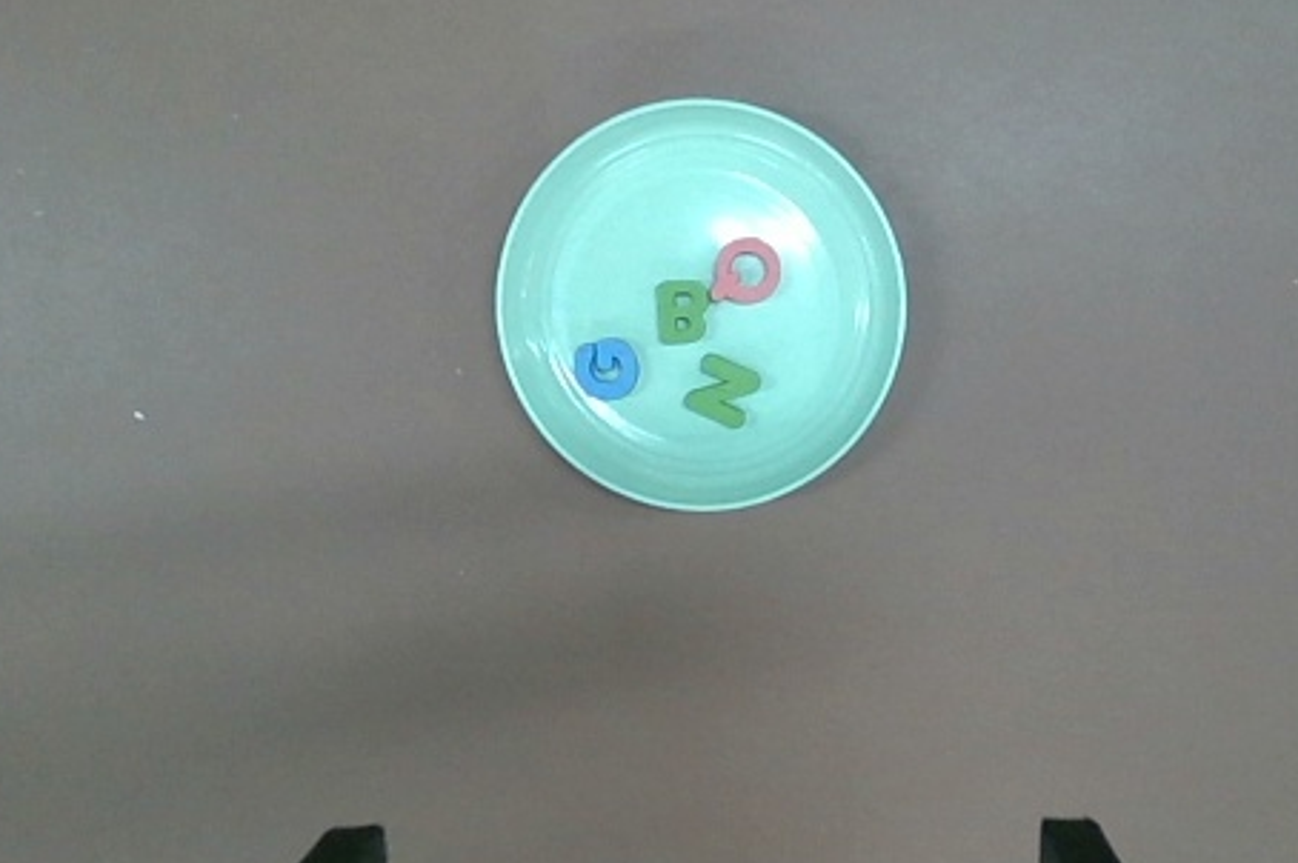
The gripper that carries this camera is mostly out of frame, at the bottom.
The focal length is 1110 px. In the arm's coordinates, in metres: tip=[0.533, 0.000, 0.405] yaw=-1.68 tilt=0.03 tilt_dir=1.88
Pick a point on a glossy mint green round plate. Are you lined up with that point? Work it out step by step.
Glossy mint green round plate: at (701, 290)
Where the gripper would land: (776, 459)
Error right in the picture ≈ -0.036 m
Error up in the picture ≈ 0.085 m
Picture right, in the arm's axes = (cos(yaw), sin(yaw)) = (cos(-1.68), sin(-1.68)) = (-0.109, -0.994)
Picture up, in the arm's axes = (-sin(yaw), cos(yaw)) = (0.994, -0.109)
Move = error right · picture right + error up · picture up = -0.036 · (-0.109, -0.994) + 0.085 · (0.994, -0.109) = (0.088, 0.027) m
New position = tip + move = (0.533, 0.000) + (0.088, 0.027) = (0.621, 0.027) m
Distance to move = √(0.088² + 0.027²) = 0.092 m
Lined up (within 0.02 m)? 0.092 ≥ 0.02, so no
